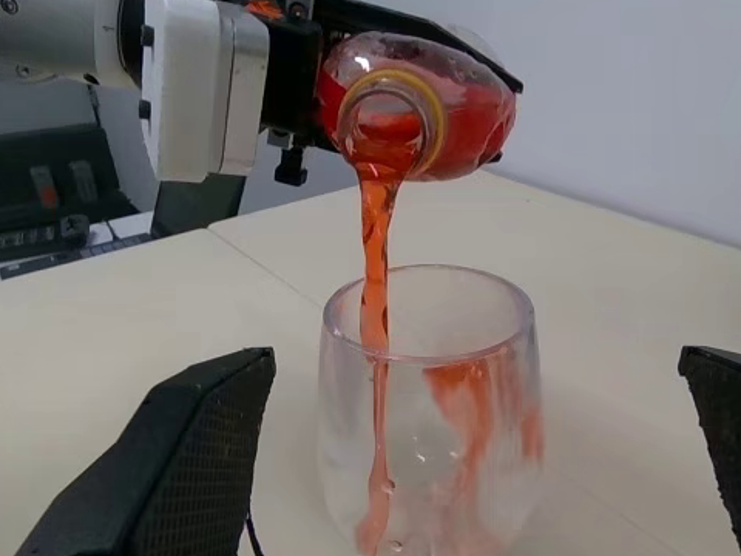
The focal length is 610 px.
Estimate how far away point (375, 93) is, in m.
0.173
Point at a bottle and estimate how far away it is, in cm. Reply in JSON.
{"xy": [411, 105], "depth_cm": 17.4}
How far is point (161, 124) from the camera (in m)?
0.177
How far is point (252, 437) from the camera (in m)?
0.092
